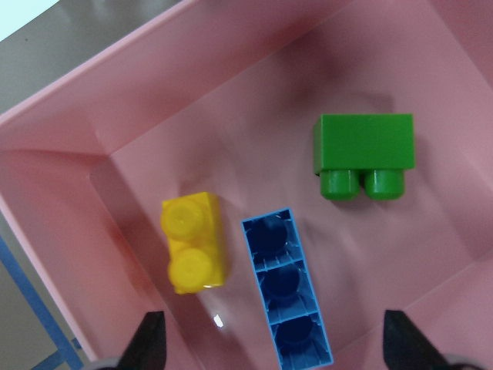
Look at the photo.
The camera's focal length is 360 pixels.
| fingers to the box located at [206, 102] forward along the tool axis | 14.0 centimeters |
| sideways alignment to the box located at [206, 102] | left 4.7 centimeters |
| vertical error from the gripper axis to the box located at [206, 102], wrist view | up 11.1 centimeters |
